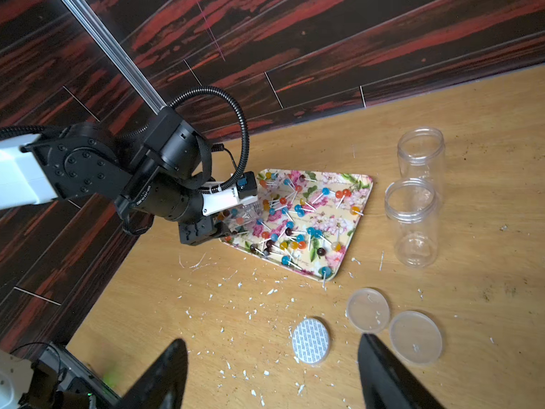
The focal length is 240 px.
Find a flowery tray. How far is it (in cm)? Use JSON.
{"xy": [366, 184], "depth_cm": 45.4}
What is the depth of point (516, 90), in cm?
42.4
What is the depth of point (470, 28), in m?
0.436
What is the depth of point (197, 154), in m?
0.327
